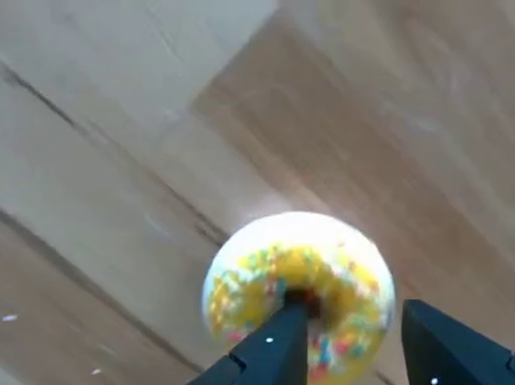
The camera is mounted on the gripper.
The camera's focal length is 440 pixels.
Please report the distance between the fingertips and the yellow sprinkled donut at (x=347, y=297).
1.1 cm.

